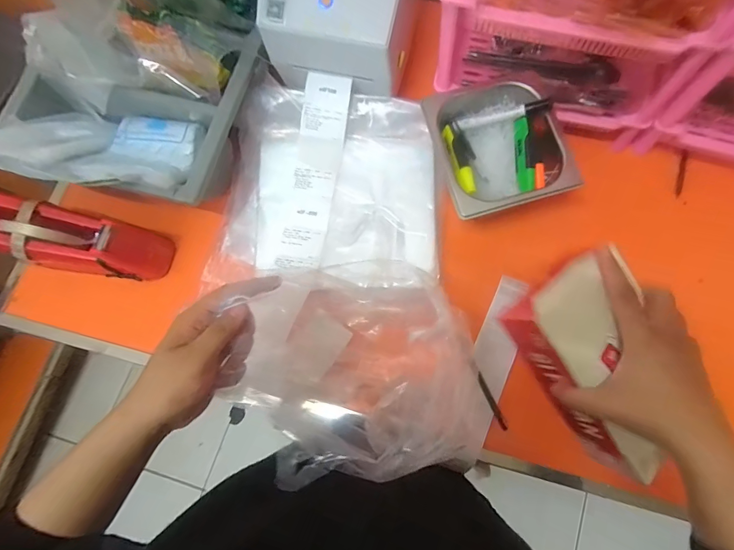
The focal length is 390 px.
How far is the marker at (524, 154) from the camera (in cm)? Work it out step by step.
Edge pixels: (519, 118), (527, 192)
Real span parallel to the image plane ≈ 9.8 cm
Apparent span = sqrt((527 - 519)^2 + (192 - 118)^2) = 74 px
Distance = focal length * real span / apparent span = 390 * 9.8 / 74 = 51.6 cm
